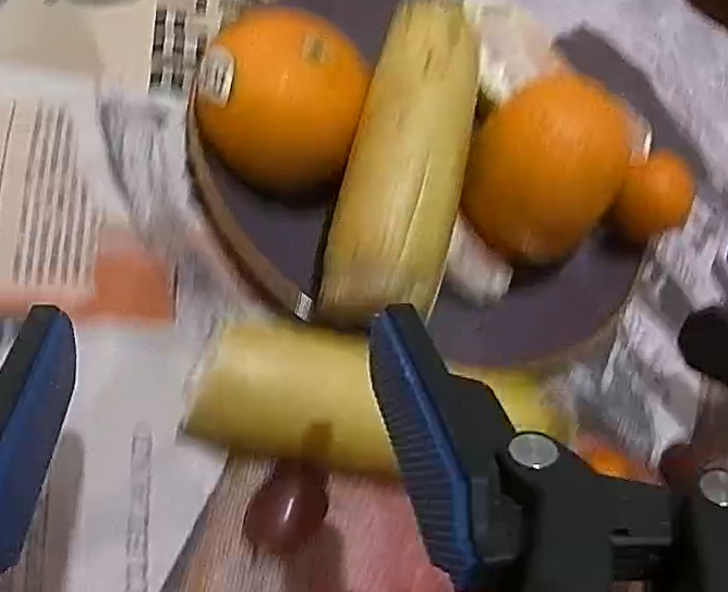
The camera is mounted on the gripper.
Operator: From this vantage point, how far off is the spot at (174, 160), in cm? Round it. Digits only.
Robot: 23
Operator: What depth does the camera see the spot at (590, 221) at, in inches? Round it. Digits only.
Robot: 9
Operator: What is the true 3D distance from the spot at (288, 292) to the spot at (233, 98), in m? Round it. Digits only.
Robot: 0.06
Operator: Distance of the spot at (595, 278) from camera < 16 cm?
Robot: no
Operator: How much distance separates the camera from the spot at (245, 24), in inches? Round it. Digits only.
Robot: 8
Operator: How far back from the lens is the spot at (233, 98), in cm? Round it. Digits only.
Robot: 20
